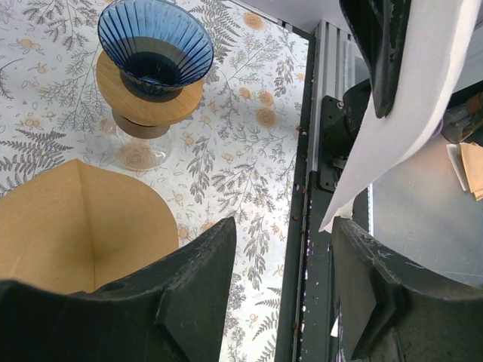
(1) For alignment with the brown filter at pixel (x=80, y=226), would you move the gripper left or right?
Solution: Left
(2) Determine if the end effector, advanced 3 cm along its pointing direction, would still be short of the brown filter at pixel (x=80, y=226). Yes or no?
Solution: Yes
